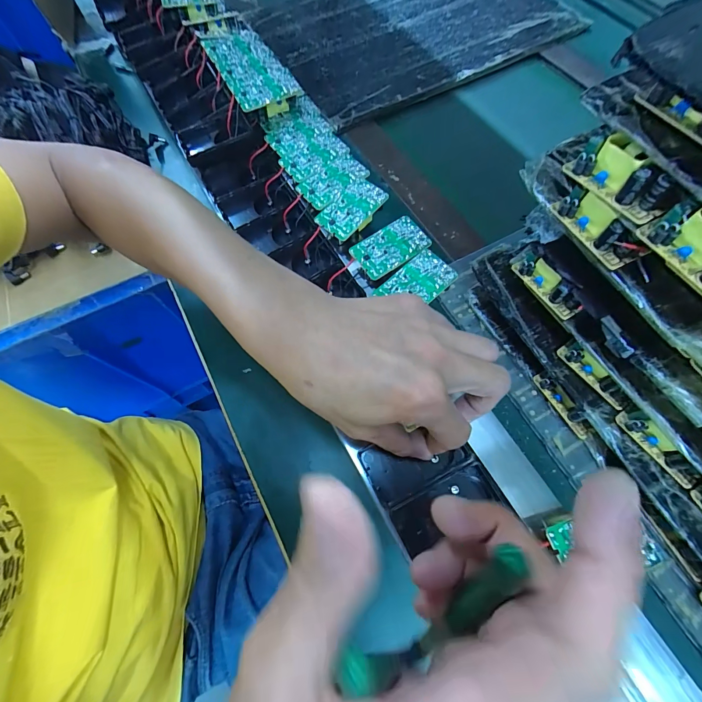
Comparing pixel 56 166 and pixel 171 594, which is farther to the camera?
pixel 171 594

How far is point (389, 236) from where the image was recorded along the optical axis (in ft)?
0.958

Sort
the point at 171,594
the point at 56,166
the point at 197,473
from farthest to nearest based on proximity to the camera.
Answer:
the point at 197,473, the point at 171,594, the point at 56,166

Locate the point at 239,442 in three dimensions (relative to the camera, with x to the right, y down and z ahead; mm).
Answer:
(-107, 88, 324)

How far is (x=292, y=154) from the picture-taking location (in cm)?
33.4

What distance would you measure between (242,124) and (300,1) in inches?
16.77

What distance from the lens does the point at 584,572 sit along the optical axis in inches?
3.49

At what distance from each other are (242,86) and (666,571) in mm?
562

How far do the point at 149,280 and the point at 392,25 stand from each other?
1.802ft

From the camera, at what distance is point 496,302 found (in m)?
0.317

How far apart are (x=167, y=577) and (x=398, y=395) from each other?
327mm

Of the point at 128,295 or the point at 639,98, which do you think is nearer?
the point at 639,98

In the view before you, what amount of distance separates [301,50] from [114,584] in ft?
2.351

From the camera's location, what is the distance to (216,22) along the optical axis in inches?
15.36

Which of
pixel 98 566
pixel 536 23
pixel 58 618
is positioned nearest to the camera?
pixel 58 618

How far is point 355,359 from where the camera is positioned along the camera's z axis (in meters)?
0.177

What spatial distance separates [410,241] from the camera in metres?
0.291

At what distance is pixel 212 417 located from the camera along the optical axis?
1.608ft

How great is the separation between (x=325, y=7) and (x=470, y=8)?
0.797 ft

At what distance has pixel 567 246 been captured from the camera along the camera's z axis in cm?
25.4

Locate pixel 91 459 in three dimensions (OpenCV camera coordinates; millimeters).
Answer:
(-220, 92, 286)

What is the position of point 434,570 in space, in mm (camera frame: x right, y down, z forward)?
(36, 95, 146)

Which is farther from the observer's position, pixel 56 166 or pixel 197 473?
pixel 197 473
